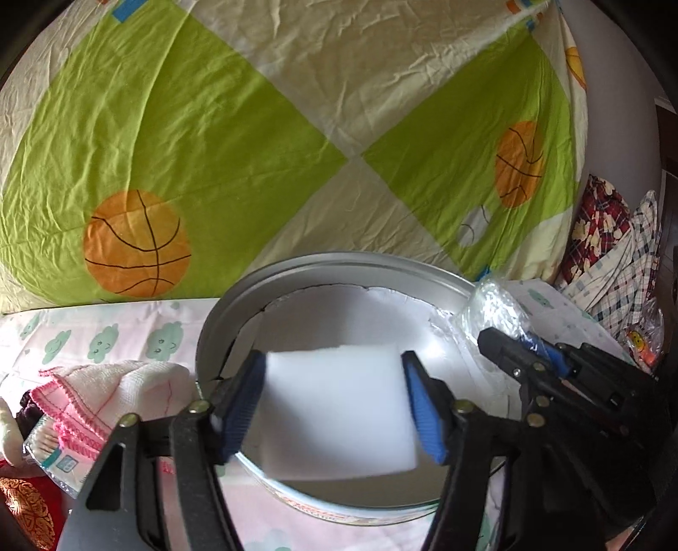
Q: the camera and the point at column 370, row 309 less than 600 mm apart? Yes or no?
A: Yes.
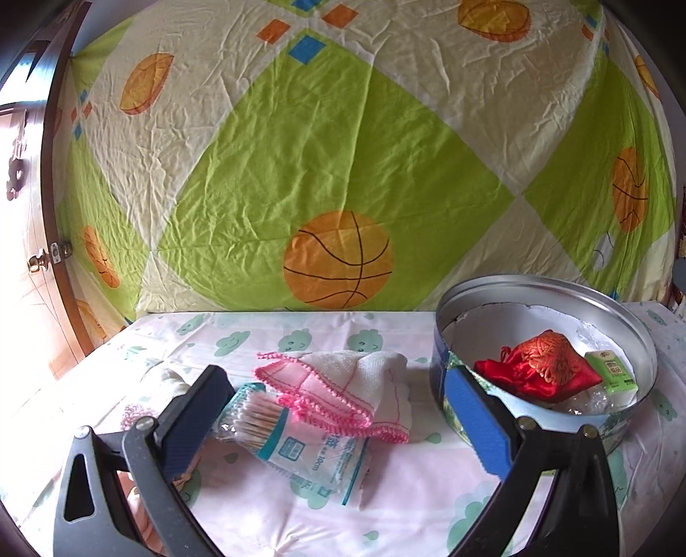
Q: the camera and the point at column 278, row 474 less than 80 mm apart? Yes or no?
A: No.
